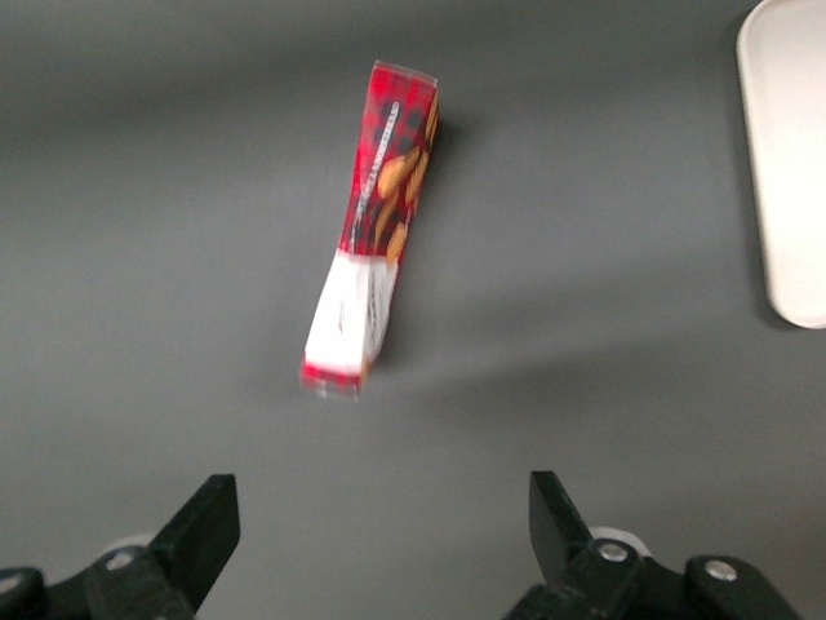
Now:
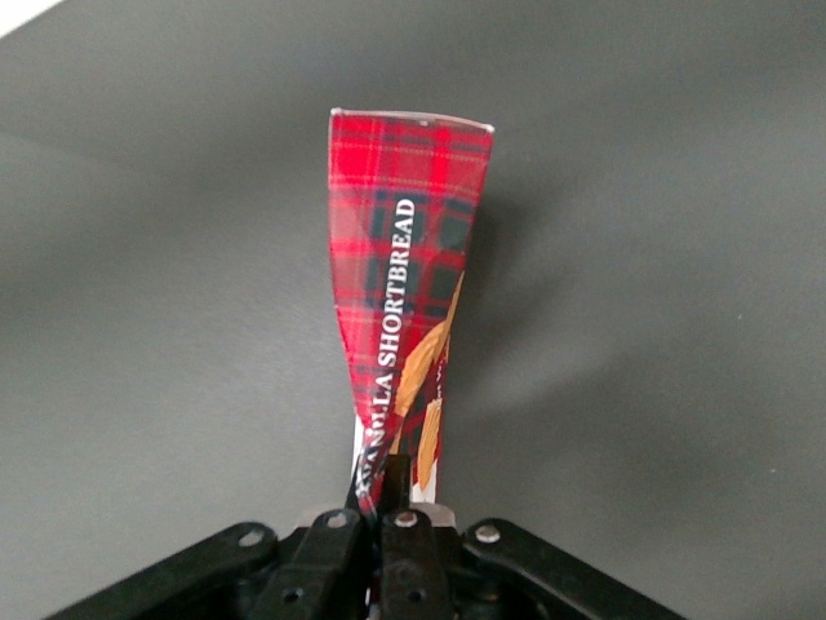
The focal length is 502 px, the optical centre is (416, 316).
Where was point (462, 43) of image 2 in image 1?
[446, 22]
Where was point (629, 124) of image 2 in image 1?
[526, 96]
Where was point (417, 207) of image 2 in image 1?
[395, 102]
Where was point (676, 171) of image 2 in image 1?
[544, 129]
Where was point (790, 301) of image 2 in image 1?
[584, 217]
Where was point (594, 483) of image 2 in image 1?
[458, 292]
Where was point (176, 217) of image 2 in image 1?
[253, 80]
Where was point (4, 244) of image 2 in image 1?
[140, 69]
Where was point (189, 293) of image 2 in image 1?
[252, 129]
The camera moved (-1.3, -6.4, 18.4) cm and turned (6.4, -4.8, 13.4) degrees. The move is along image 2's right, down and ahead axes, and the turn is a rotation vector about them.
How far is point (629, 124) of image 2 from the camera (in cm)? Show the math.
In image 1: (526, 96)
Lens distortion: small
With the camera's turn undone = (526, 96) rotated by (-6.4, 4.8, -13.4) degrees = (518, 133)
Shift in x = 518 - 629 = -111 px
Pixels from centre = 518 - 416 = 102 px
Depth = (focal length * move right - pixels from centre * move ahead) / shift = (502 * (-1.3) - 102 * 18.4) / (-111) = (-652.6 - 1876.8) / (-111) = -2529.4 / (-111) = 22.8 cm
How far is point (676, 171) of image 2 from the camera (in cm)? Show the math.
In image 1: (544, 129)
Lens distortion: small
With the camera's turn undone = (544, 129) rotated by (-6.4, 4.8, -13.4) degrees = (544, 158)
Shift in x = 544 - 676 = -132 px
Pixels from centre = 544 - 416 = 128 px
Depth = (focal length * move right - pixels from centre * move ahead) / shift = (502 * (-1.3) - 128 * 18.4) / (-132) = (-652.6 - 2355.2) / (-132) = -3007.8 / (-132) = 22.8 cm
